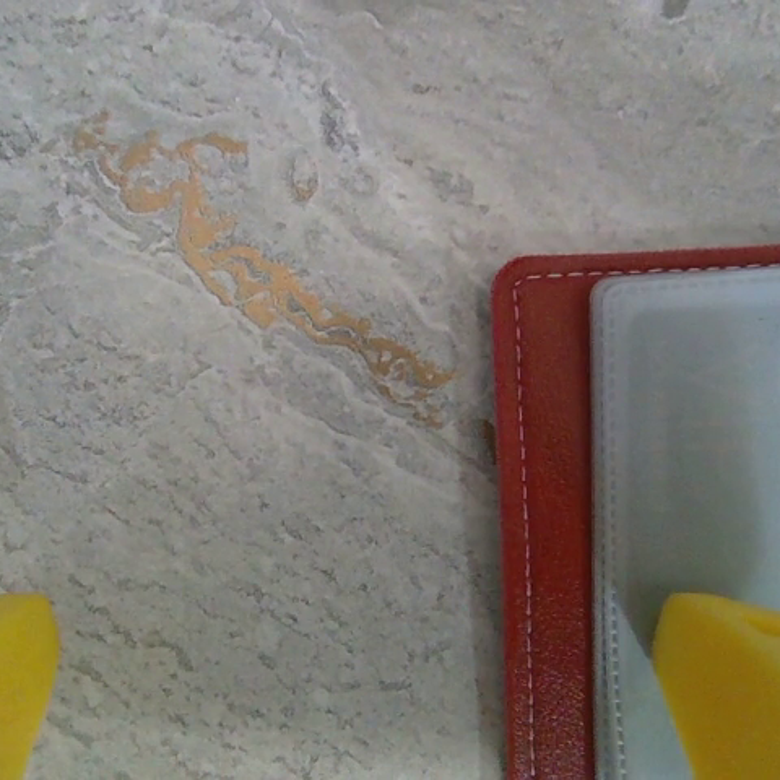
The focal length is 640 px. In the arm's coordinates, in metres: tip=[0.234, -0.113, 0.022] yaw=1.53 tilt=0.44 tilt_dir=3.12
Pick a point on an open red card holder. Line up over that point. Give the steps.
Open red card holder: pixel (551, 488)
Spot straight below the gripper: (355, 606)
Error right in the picture: about 0.031 m
Error up in the picture: about 0.019 m
Picture right, in the arm's axes = (cos(yaw), sin(yaw)) = (cos(1.53), sin(1.53)) = (0.041, 0.999)
Picture up, in the arm's axes = (-sin(yaw), cos(yaw)) = (-0.999, 0.041)
Move = error right * picture right + error up * picture up = 0.031 * (0.041, 0.999) + 0.019 * (-0.999, 0.041) = (-0.018, 0.032) m
Target = tip + move = (0.234, -0.113) + (-0.018, 0.032) = (0.216, -0.081) m
Distance to move = sqrt((-0.018)^2 + 0.032^2) = 0.037 m
Lined up before the move (within 0.02 m)? 0.037 >= 0.02, so no
